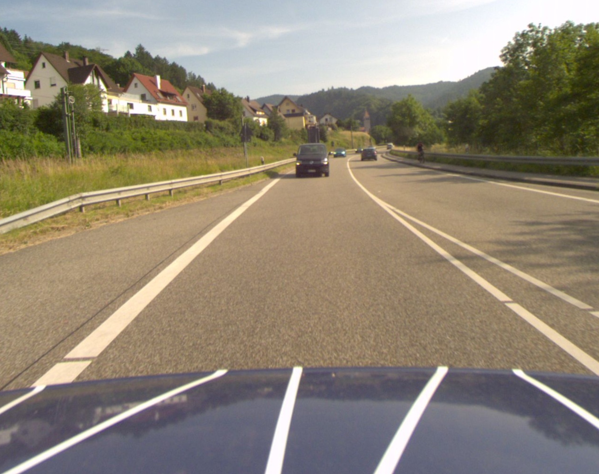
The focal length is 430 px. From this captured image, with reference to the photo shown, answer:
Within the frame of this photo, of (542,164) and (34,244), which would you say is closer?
(34,244)

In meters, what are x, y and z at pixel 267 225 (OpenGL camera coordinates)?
(-0.70, 0.30, -9.69)

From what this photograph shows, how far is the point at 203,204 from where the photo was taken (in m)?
14.0

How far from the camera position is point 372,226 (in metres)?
9.33

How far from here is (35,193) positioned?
1183cm

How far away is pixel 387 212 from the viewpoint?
36.9ft

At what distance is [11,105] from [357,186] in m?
38.3

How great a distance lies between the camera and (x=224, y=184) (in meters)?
18.9

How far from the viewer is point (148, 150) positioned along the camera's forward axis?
51.5 m

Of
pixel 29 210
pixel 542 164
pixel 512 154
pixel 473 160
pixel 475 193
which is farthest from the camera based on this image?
pixel 473 160

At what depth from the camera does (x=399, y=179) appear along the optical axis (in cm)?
2077

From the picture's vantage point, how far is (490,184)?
17.1 metres

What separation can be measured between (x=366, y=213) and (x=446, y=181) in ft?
31.7

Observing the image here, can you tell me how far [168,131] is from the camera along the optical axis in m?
60.1

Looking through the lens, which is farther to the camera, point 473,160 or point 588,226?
point 473,160

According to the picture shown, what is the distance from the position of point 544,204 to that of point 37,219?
1241cm

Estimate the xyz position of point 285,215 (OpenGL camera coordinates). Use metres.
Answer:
(-0.35, 0.59, -11.10)

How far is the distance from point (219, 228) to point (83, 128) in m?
38.3

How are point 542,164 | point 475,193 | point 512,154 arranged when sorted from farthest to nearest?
point 512,154
point 542,164
point 475,193

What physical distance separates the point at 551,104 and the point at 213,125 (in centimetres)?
5543

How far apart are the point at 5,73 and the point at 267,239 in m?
54.2

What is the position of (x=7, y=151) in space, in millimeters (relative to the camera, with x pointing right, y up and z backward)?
(-23299, 6865, -33498)

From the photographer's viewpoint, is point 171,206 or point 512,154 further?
point 512,154
